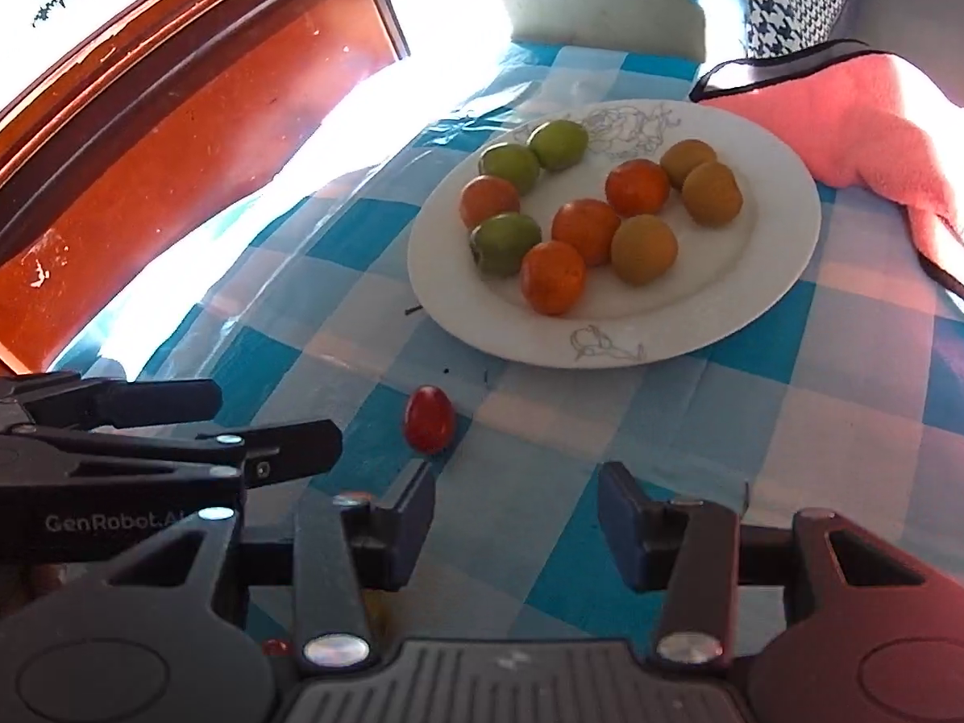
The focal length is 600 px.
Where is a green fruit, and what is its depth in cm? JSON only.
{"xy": [500, 243], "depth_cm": 27.1}
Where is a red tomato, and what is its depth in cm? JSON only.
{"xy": [428, 415], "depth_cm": 23.3}
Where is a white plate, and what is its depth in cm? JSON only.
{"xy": [728, 273], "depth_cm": 24.6}
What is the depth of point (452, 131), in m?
0.41
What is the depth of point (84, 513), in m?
0.11
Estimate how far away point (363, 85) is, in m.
0.51
